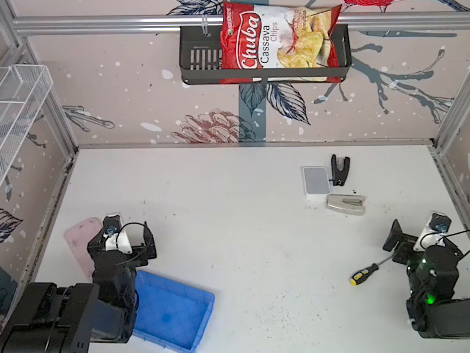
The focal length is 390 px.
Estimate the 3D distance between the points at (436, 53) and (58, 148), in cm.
114.1
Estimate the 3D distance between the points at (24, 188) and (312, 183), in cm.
78.5
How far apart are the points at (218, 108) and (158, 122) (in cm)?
19.5
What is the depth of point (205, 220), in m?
1.065
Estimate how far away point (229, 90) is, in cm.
113.1
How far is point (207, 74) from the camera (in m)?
0.939
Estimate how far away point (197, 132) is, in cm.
124.2
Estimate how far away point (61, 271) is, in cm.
96.9
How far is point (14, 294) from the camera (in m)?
0.969
